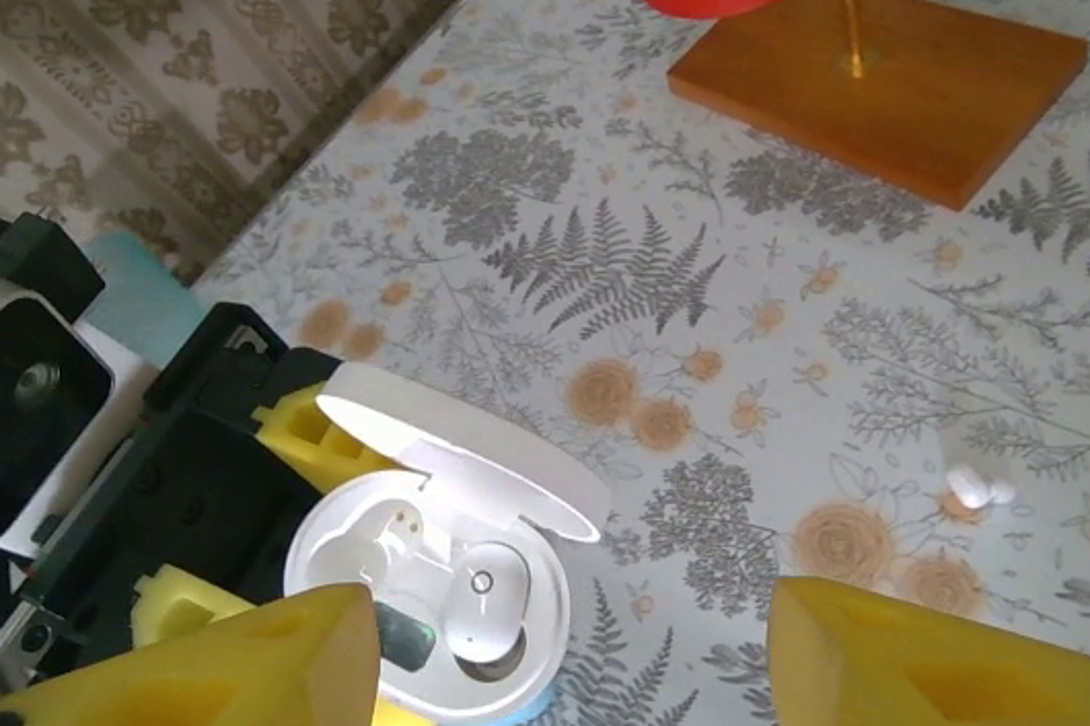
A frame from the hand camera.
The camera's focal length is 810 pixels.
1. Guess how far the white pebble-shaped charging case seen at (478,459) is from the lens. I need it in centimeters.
14.4 cm
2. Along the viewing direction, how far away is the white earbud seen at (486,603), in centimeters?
14.6 cm
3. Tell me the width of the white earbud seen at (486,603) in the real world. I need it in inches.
0.6 in
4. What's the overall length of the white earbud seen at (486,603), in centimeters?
2.1 cm
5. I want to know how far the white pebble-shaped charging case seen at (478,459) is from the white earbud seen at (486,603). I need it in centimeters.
2.7 cm
